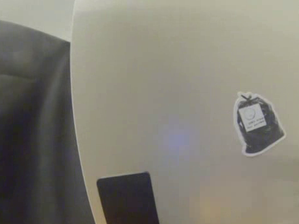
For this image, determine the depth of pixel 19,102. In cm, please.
~65.7cm.
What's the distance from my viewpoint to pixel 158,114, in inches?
~6.0in.
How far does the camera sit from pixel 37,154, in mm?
~659mm.
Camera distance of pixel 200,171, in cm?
~13.9cm.
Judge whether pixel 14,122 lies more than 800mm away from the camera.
No.
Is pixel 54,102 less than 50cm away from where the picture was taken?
No.
